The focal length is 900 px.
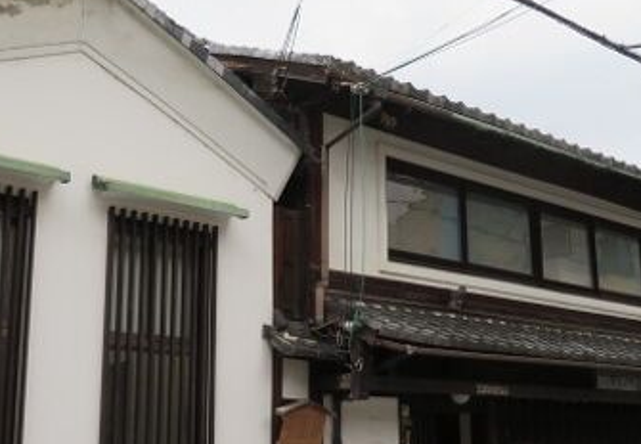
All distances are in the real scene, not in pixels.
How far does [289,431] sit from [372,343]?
1374mm

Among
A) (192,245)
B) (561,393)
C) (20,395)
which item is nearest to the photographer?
(20,395)

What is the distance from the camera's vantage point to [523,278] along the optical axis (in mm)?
13118

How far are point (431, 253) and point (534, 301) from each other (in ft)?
6.77

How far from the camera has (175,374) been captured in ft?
30.7

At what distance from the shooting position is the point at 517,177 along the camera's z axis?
13.4 m

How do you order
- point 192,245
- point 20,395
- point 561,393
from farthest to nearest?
point 561,393 > point 192,245 > point 20,395

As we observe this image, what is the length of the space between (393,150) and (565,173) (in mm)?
3548

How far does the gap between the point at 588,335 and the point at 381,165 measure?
4514mm

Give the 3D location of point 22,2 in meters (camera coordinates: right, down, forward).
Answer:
(-2.91, -2.12, 8.97)

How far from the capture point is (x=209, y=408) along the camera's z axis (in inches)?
371

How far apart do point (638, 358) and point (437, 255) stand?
324 cm

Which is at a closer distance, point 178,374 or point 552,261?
point 178,374

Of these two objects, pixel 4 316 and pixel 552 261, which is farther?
pixel 552 261

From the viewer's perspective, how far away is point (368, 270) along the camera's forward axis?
36.9ft

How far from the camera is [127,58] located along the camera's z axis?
9.66 m

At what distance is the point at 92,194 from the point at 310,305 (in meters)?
2.90

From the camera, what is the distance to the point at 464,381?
11.0 meters

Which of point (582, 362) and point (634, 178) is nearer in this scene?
point (582, 362)

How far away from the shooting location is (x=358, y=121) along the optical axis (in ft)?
35.4

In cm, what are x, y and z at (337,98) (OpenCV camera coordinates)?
(21, -150, 1112)

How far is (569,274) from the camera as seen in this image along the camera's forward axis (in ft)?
46.1

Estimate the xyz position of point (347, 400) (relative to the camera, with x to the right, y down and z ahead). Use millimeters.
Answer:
(311, 2076, 10306)
